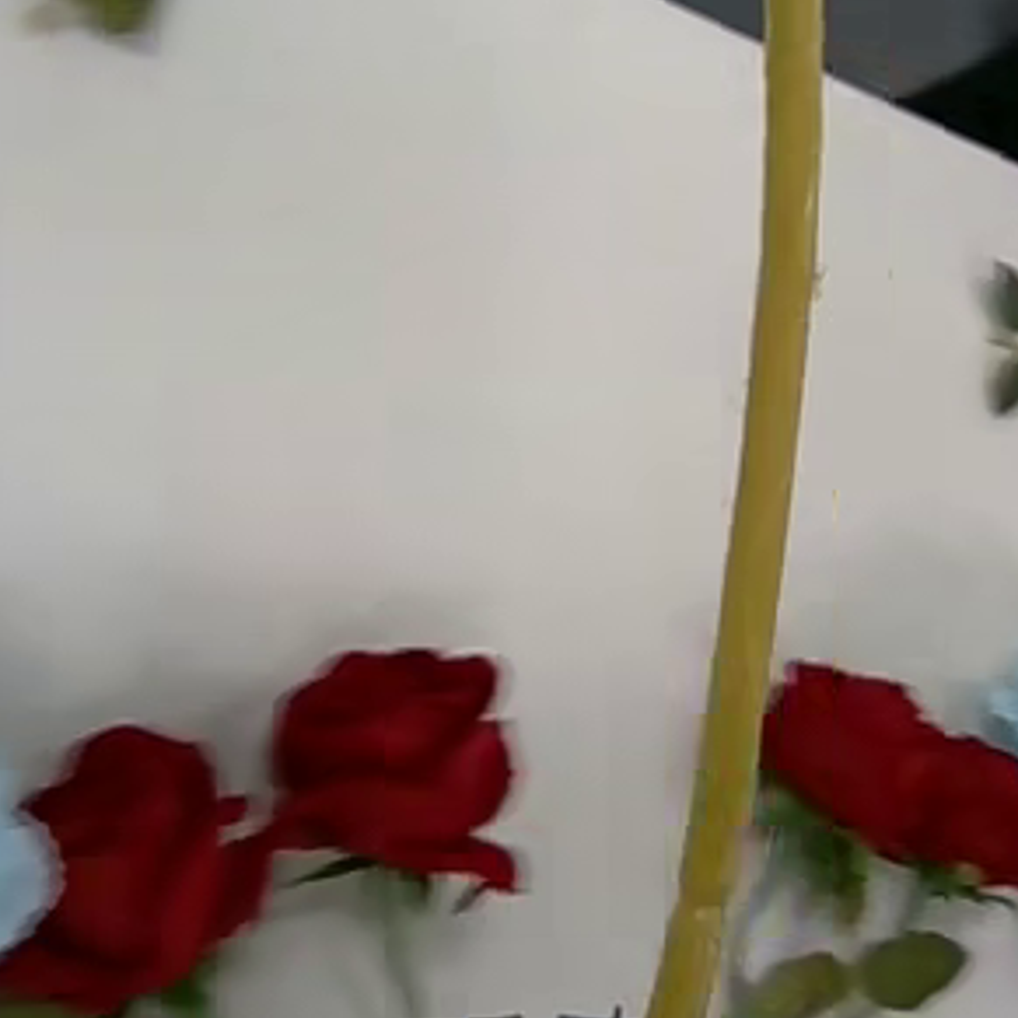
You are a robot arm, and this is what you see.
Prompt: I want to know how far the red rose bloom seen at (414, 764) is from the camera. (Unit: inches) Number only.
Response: 17.1

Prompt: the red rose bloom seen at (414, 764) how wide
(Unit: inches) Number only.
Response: 3.1

